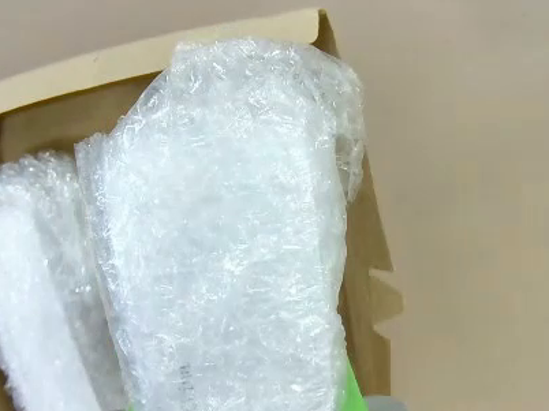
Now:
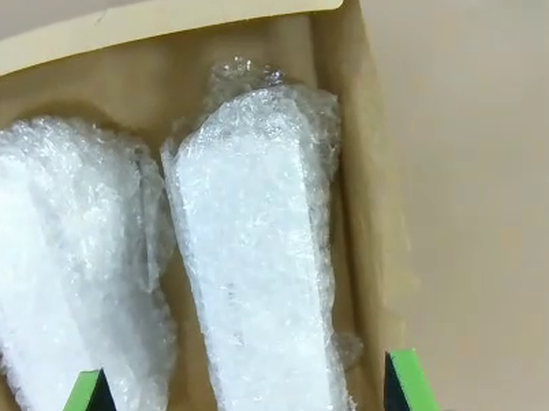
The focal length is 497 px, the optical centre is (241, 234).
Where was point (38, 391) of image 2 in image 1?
[41, 410]
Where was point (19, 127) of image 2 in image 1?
[26, 160]
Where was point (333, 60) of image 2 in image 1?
hidden
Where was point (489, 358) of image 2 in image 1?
[489, 382]
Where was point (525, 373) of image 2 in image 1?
[526, 396]
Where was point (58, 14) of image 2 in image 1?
[63, 56]
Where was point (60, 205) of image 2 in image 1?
[62, 232]
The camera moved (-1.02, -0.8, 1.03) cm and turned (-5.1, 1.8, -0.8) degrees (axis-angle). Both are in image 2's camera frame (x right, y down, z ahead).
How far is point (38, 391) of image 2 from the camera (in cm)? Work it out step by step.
Match in image 1: (41, 410)
Lens distortion: too large to triangulate
Depth ~ 20.0 cm
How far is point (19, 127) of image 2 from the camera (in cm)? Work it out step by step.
Match in image 1: (26, 160)
Lens distortion: too large to triangulate
Depth ~ 18.3 cm
